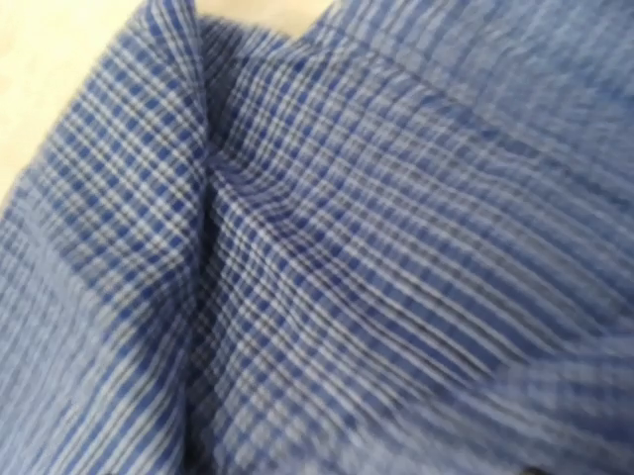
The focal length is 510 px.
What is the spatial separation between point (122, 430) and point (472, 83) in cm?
16.0

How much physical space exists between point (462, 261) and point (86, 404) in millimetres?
126

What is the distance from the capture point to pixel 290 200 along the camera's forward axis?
172 mm

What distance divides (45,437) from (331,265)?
0.388 feet

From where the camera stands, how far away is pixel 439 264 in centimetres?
14.7

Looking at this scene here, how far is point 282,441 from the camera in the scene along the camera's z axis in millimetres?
146

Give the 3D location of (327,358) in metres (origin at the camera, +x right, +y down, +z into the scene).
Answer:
(0.005, 0.036, 0.149)

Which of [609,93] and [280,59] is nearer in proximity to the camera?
[609,93]

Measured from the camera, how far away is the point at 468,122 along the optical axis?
0.16 meters

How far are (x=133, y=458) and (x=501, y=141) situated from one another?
153 millimetres

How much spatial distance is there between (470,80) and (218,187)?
94 mm

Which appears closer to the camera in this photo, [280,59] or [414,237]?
[414,237]

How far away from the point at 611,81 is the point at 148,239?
0.523ft

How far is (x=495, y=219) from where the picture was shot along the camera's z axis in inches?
5.66

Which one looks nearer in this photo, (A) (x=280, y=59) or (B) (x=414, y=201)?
(B) (x=414, y=201)

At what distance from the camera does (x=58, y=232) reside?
0.17m

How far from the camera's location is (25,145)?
0.24 metres

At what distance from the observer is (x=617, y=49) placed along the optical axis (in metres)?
0.14

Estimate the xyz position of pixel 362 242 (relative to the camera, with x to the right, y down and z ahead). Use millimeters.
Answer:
(16, 2, 158)

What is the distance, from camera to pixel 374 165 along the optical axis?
0.16m

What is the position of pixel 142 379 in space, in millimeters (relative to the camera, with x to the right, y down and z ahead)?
(-52, 44, 148)
